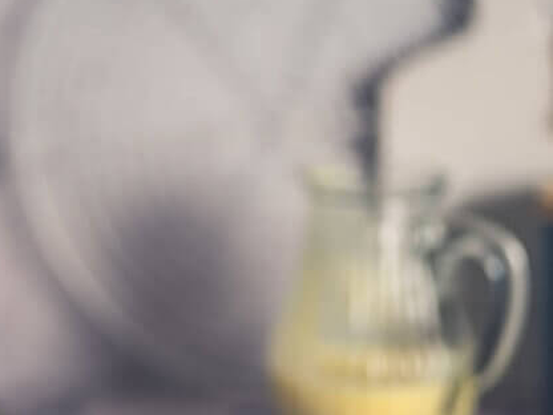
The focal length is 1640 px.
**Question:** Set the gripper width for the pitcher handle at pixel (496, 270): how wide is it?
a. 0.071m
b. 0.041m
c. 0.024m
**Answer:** b. 0.041m

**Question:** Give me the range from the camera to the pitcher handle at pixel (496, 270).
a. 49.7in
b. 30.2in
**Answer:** b. 30.2in

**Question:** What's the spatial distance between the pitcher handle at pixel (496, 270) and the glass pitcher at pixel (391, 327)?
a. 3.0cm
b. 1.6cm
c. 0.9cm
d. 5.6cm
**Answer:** d. 5.6cm

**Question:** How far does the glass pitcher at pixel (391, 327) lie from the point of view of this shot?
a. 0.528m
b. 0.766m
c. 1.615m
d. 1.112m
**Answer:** b. 0.766m

